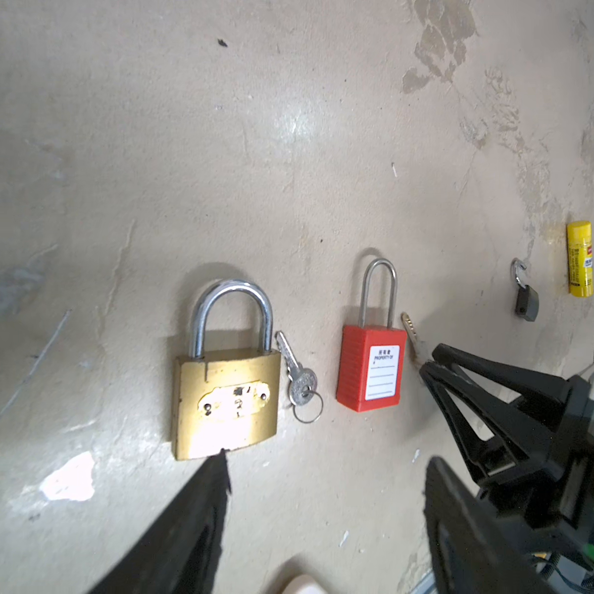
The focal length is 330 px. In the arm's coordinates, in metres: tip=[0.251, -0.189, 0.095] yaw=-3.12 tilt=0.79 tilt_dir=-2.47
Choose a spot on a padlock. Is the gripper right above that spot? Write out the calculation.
Padlock: at (224, 382)
Going straight down, the gripper lands at: (228, 409)
Gap right in the picture ≈ -0.002 m
Gap up in the picture ≈ 0.011 m
Picture right, in the arm's axes = (cos(yaw), sin(yaw)) = (cos(-3.12), sin(-3.12)) = (-1.000, -0.022)
Picture up, in the arm's axes = (-sin(yaw), cos(yaw)) = (0.022, -1.000)
Move = gap right · picture right + gap up · picture up = -0.002 · (-1.000, -0.022) + 0.011 · (0.022, -1.000) = (0.002, -0.011) m
Target = tip + move = (0.251, -0.189) + (0.002, -0.011) = (0.253, -0.200) m
Distance to move = √(0.002² + (-0.011)²) = 0.011 m
Lined up (within 0.02 m)? 0.011 < 0.02, so yes
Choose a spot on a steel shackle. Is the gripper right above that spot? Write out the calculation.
Steel shackle: at (224, 287)
Going straight down, the gripper lands at: (228, 409)
Gap right in the picture ≈ 0.000 m
Gap up in the picture ≈ 0.049 m
Picture right, in the arm's axes = (cos(yaw), sin(yaw)) = (cos(-3.12), sin(-3.12)) = (-1.000, -0.022)
Picture up, in the arm's axes = (-sin(yaw), cos(yaw)) = (0.022, -1.000)
Move = gap right · picture right + gap up · picture up = 0.000 · (-1.000, -0.022) + 0.049 · (0.022, -1.000) = (0.001, -0.049) m
Target = tip + move = (0.251, -0.189) + (0.001, -0.049) = (0.252, -0.238) m
Distance to move = √(0.001² + (-0.049)²) = 0.049 m
Lined up (within 0.02 m)? 0.049 ≥ 0.02, so no
